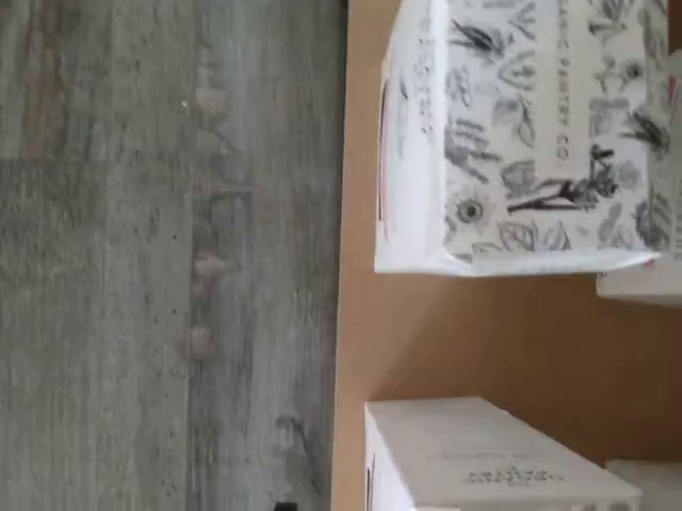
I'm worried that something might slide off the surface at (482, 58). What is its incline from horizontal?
around 11 degrees

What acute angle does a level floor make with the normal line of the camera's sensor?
around 84 degrees

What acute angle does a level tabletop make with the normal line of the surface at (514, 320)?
around 84 degrees

